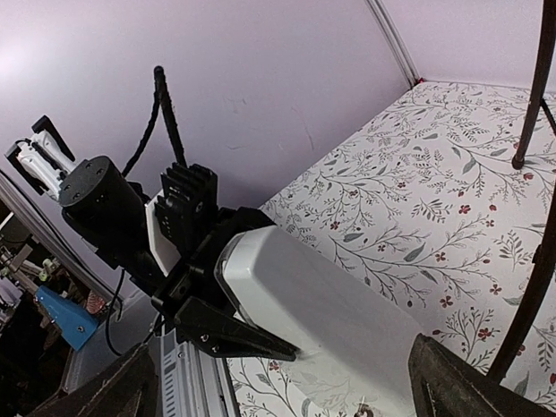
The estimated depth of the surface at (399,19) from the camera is 634 millimetres.
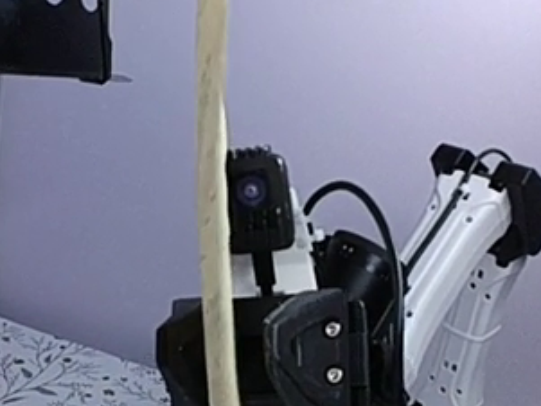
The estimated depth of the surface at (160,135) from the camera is 899 millimetres.
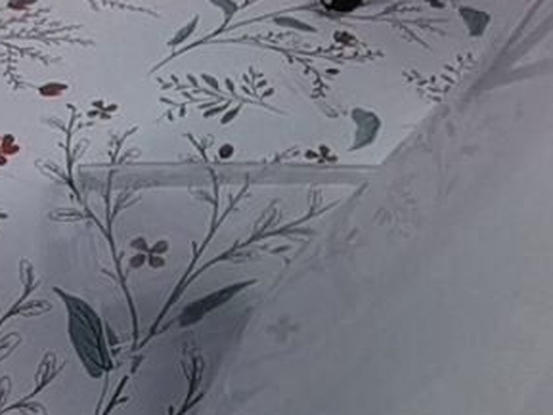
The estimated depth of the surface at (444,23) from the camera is 346 millimetres.
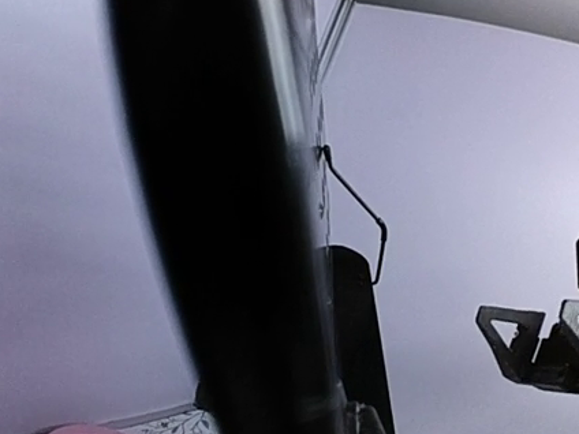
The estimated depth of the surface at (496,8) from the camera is 2575 millimetres.
